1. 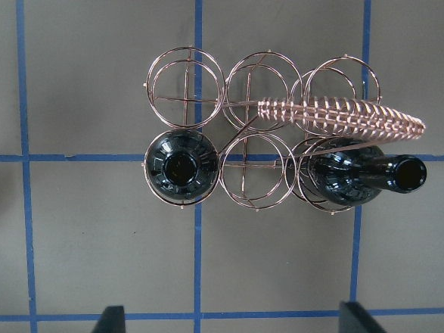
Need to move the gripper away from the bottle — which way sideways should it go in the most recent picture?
Left.
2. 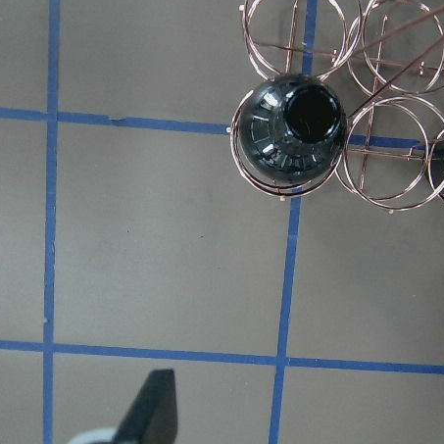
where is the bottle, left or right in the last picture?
Right.
